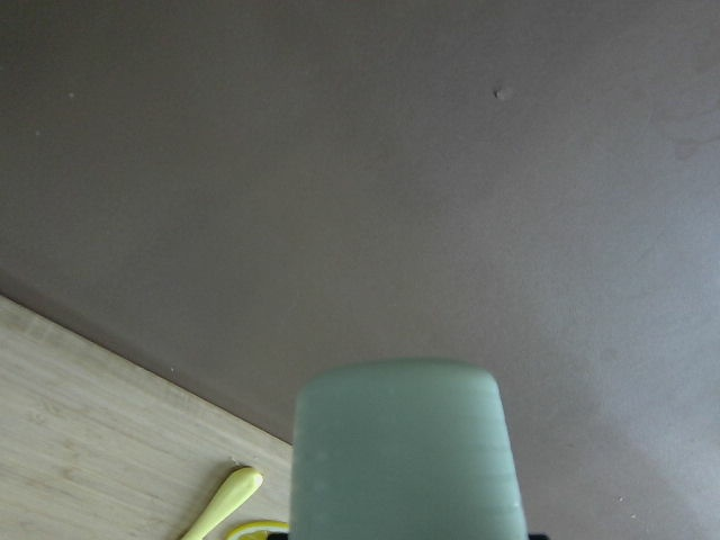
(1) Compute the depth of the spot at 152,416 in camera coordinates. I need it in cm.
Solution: 29.9 centimetres.
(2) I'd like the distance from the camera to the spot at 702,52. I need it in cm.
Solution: 21.2 centimetres.
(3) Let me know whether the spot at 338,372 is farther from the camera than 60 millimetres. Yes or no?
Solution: Yes.
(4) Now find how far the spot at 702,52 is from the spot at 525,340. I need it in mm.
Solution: 169 millimetres.
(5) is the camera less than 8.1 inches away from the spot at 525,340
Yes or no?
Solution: No.
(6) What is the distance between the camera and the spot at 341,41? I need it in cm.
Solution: 19.9 centimetres.
